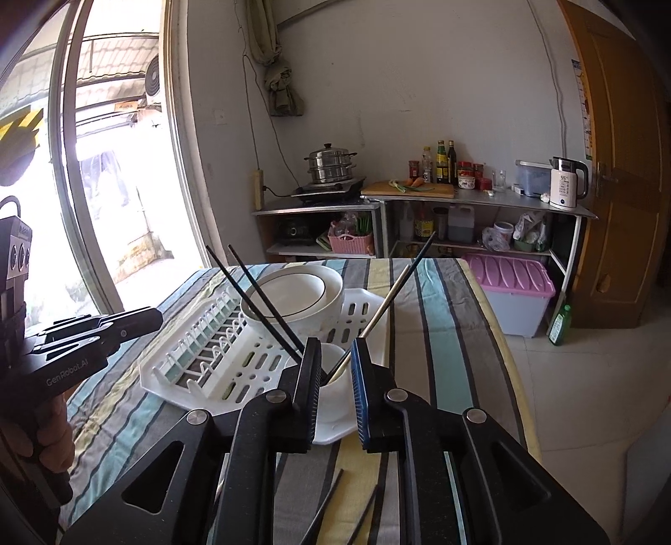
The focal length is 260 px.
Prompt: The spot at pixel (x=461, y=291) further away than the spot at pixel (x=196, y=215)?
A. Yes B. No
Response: B

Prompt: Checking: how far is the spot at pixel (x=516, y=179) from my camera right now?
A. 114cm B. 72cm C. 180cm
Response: A

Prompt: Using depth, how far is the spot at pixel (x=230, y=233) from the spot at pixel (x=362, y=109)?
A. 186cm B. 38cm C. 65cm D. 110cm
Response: D

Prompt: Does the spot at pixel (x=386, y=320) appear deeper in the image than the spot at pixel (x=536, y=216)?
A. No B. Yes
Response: A

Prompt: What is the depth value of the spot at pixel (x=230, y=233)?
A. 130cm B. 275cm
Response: A

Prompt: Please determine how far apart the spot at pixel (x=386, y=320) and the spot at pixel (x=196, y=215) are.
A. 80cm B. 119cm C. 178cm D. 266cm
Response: B

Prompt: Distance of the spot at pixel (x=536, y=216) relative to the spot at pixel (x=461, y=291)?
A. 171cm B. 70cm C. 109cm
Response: C

